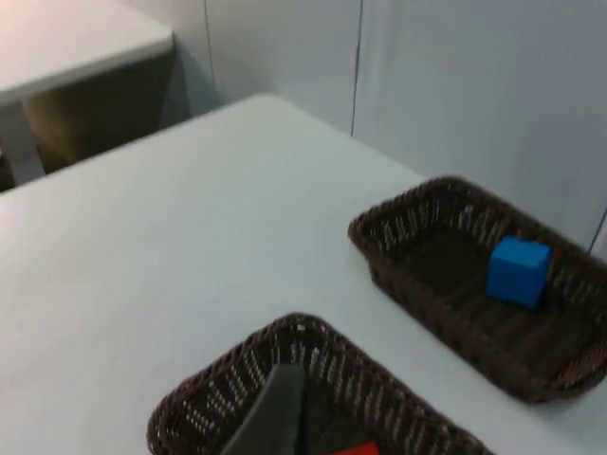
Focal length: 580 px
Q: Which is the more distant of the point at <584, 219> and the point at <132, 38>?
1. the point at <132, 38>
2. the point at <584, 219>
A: 1
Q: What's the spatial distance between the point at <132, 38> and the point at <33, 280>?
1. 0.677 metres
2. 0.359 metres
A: 1
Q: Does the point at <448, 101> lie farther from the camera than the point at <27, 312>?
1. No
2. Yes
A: 2
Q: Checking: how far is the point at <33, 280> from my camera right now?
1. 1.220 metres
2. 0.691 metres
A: 2
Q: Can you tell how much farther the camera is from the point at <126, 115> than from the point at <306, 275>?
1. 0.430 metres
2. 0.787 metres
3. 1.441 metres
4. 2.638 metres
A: 2
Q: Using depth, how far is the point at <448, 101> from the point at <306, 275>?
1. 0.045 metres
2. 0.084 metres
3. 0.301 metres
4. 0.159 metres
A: 3
